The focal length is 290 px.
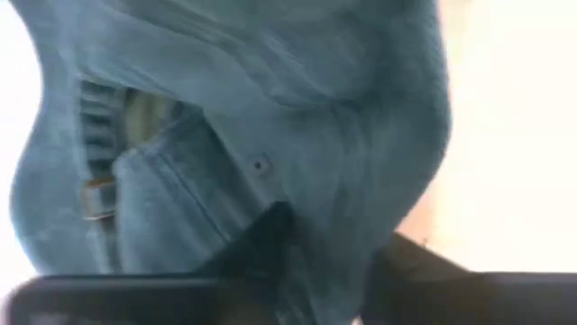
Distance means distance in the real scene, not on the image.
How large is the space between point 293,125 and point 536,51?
9.4cm

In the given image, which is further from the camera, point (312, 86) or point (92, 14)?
point (92, 14)

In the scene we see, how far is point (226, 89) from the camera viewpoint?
0.120m

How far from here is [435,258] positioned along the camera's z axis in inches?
2.56

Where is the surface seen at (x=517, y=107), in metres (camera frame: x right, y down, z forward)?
(0.086, -0.021, 0.108)

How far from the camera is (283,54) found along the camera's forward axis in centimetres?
11.1

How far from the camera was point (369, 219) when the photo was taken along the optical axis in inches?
3.45

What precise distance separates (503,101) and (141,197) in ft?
0.483

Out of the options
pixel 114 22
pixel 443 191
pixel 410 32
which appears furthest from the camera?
pixel 114 22

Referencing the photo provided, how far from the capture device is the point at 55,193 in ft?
0.476

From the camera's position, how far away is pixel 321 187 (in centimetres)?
10.3

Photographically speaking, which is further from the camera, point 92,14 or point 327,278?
point 92,14

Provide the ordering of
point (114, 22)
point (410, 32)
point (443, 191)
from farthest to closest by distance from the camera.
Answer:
point (114, 22)
point (443, 191)
point (410, 32)

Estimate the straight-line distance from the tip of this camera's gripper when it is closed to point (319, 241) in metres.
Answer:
0.013

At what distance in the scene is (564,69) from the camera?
0.104 meters

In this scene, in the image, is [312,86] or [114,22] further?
[114,22]

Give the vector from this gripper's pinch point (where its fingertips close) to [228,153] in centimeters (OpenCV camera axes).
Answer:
(-3.4, -2.3, 1.2)

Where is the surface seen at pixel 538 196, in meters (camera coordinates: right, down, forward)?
(0.092, 0.012, 0.106)

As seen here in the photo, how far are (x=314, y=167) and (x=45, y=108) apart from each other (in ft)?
0.503

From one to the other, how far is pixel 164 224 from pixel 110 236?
33 mm

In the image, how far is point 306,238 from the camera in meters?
0.100

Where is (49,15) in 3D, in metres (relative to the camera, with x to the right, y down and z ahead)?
(-0.129, -0.081, 0.158)

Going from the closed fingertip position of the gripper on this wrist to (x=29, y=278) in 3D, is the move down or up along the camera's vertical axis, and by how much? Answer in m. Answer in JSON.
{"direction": "down", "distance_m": 0.048}

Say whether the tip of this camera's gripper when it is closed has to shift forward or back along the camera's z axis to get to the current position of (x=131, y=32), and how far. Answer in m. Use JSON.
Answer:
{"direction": "forward", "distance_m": 0.025}

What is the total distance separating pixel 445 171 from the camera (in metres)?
0.114

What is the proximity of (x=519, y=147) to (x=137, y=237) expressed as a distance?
15.3 cm

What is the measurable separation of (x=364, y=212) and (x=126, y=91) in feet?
0.406
